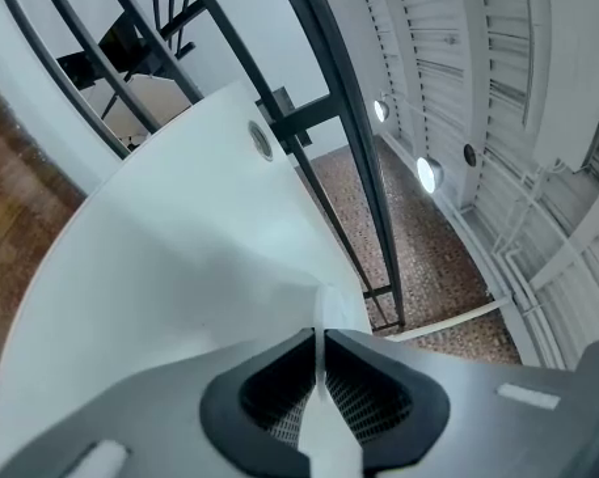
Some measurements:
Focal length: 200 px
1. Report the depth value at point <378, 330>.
Approximately 255.5cm.
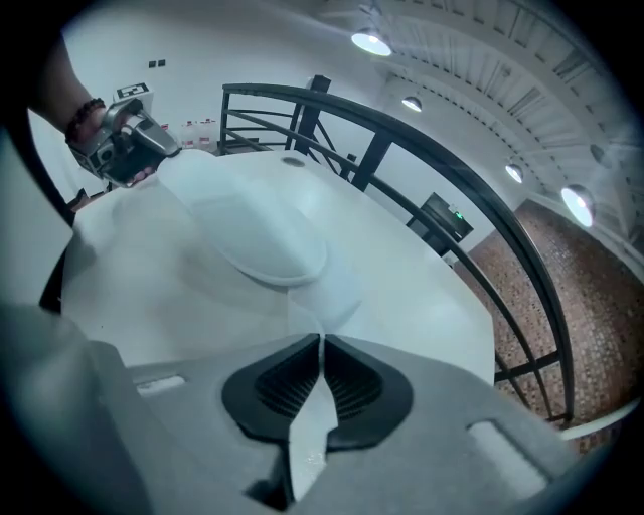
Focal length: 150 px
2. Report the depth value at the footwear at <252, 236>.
Approximately 17.5cm.
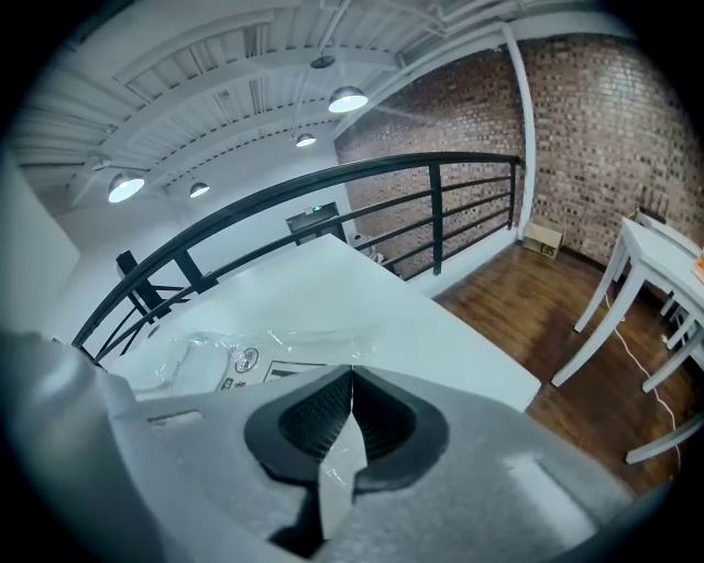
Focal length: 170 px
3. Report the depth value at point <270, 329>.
Approximately 24.3cm.
